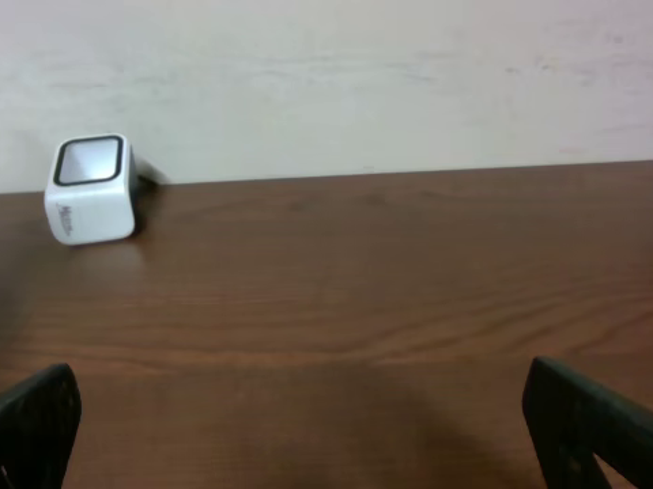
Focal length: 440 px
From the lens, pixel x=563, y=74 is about 56.3 cm away.
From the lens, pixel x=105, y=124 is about 54.8 cm away.
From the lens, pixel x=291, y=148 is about 58.4 cm away.
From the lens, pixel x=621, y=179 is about 57.1 cm away.
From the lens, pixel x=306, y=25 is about 50.8 cm away.
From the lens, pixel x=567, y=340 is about 33.2 cm away.
